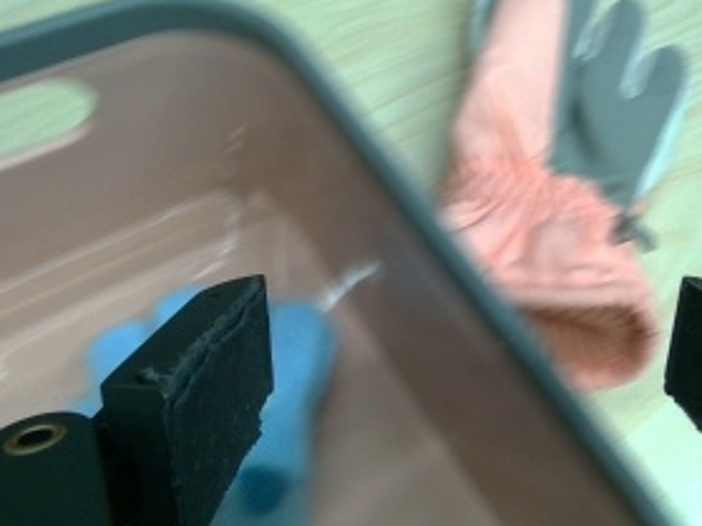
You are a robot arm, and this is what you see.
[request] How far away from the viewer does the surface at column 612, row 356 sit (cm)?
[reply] 17.9
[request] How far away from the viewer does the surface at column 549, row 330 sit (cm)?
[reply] 18.2
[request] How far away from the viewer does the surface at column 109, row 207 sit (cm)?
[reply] 21.0
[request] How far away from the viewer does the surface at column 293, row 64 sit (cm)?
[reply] 16.2
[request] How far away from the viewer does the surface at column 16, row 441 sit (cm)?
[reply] 6.6
